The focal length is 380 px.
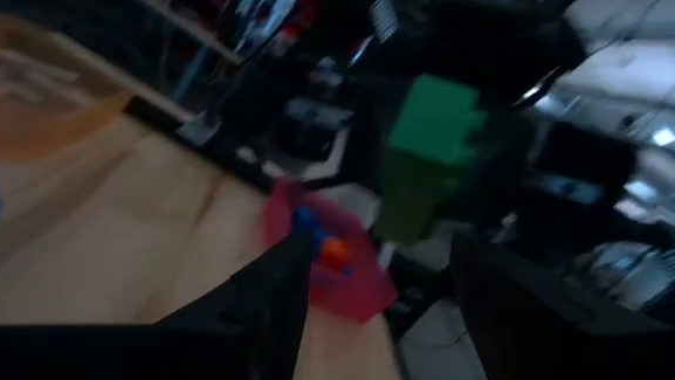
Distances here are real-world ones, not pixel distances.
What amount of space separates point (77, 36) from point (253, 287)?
3958mm

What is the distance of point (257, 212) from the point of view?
2.191ft

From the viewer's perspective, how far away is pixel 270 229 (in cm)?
60.7

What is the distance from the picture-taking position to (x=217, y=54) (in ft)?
10.530

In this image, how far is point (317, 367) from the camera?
43.3 cm

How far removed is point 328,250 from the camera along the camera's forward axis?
0.598 meters

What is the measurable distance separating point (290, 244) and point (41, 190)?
17.01 inches

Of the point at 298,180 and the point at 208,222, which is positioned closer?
the point at 208,222

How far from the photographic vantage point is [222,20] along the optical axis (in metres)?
3.133

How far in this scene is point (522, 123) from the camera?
17.3 cm

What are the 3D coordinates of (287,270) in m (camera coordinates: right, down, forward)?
(-0.010, 0.017, 0.079)

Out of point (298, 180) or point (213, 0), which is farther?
point (213, 0)

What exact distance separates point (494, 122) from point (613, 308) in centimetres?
12.5

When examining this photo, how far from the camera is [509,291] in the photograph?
7.5 cm

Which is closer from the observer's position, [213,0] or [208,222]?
[208,222]

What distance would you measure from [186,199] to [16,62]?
0.279 metres

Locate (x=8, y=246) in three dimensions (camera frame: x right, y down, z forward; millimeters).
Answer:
(-281, 48, 331)

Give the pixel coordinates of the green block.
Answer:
(435,158)
